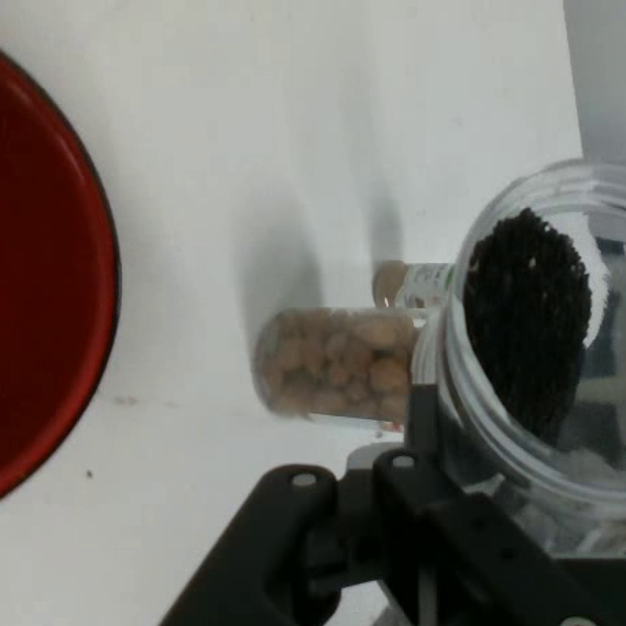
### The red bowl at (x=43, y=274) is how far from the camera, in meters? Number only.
0.300

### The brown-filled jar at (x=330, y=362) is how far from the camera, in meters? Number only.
0.416

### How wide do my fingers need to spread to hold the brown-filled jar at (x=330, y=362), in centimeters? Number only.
5.5

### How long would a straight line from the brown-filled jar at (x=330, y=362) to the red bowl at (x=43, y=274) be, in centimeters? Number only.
15.1

